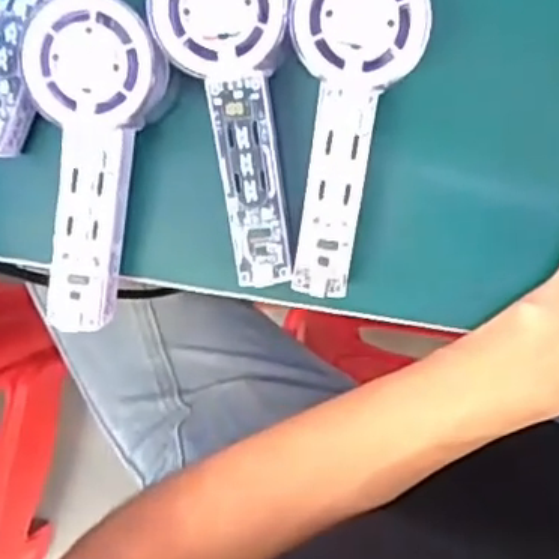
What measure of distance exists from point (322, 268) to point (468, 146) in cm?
12.0

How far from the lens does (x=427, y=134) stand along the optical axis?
1.488 ft

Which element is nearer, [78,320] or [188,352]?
[78,320]

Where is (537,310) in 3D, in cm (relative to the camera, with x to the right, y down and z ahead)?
(11.9, 1.4, 38.6)

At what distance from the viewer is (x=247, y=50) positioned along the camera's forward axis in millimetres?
372

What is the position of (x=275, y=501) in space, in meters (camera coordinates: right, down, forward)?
(-0.001, 0.102, 0.390)

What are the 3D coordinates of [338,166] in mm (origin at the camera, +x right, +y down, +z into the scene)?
(27, -50, 382)

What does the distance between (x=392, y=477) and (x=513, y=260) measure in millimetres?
142

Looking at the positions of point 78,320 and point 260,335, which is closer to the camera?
point 78,320

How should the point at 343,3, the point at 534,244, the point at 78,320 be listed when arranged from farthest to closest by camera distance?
the point at 534,244, the point at 78,320, the point at 343,3

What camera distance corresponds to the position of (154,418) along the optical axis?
613 mm

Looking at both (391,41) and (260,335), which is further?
(260,335)

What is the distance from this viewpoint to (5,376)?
1.029 meters

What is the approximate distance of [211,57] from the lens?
0.375 meters

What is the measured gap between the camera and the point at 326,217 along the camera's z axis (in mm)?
388

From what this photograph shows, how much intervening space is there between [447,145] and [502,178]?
35 mm

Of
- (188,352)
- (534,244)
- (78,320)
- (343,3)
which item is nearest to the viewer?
(343,3)

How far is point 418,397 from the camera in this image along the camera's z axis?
39.5 centimetres

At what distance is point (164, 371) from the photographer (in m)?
0.617

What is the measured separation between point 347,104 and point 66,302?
160 millimetres

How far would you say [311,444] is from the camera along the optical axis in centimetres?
40.0

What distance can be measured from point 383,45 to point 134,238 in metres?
0.158

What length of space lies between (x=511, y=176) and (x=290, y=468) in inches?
7.64
